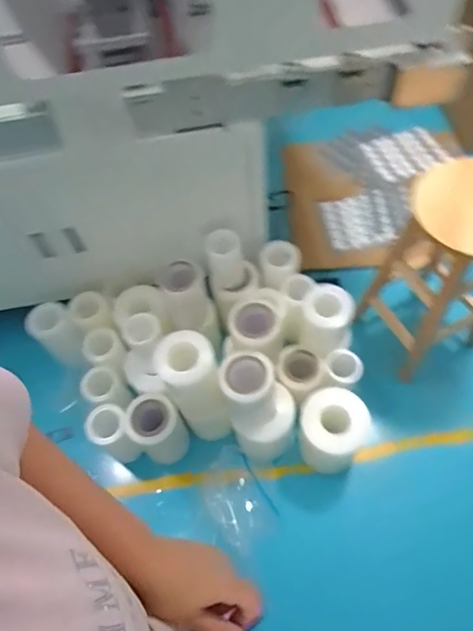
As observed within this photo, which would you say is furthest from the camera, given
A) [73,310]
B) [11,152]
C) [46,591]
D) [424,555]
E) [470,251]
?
[73,310]

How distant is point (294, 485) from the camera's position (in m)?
1.379

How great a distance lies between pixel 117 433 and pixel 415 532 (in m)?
0.857

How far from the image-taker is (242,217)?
4.699 ft

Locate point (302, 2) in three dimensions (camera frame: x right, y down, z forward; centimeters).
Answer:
(15.5, -73.5, 112.2)

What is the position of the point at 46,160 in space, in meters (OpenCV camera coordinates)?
(-0.464, -0.378, 1.164)

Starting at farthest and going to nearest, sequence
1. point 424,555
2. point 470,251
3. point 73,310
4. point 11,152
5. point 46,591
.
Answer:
point 73,310
point 424,555
point 11,152
point 470,251
point 46,591

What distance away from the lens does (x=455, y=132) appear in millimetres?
1887

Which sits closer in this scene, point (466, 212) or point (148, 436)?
point (466, 212)

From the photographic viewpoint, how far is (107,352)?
1414 mm

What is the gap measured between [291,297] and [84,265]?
2.122 ft

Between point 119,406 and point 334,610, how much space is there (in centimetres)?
79.8

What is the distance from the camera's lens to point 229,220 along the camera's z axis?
1.416 m

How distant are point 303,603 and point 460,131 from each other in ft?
5.783

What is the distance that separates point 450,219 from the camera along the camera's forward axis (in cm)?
105.3

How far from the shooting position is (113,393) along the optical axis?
136.0cm

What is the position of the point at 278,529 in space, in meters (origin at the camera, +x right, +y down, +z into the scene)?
(0.121, 0.612, 1.365)

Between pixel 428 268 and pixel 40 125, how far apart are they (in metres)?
1.135

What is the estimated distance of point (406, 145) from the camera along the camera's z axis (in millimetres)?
1914

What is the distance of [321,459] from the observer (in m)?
1.372

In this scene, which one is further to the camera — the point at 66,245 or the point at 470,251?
the point at 66,245

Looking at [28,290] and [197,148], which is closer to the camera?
[197,148]

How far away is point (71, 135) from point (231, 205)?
44.9cm
